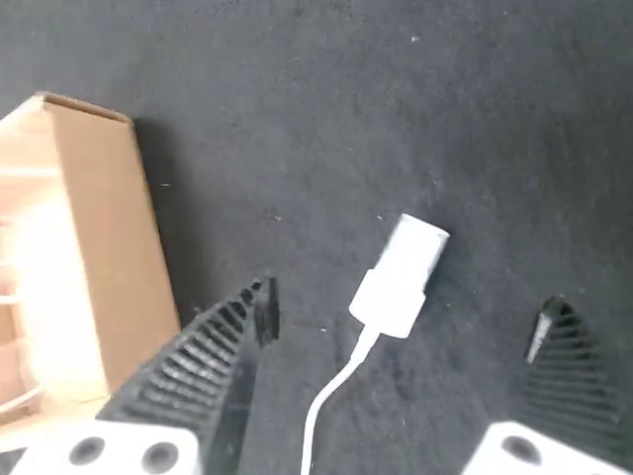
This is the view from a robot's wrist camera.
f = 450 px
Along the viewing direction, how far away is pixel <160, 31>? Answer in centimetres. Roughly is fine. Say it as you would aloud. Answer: Twenty-four centimetres
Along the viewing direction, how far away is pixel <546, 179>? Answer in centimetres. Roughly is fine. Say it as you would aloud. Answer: Fifteen centimetres
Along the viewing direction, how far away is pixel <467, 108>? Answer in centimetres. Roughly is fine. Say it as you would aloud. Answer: Sixteen centimetres
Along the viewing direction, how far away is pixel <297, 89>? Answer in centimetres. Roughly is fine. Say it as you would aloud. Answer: Twenty centimetres
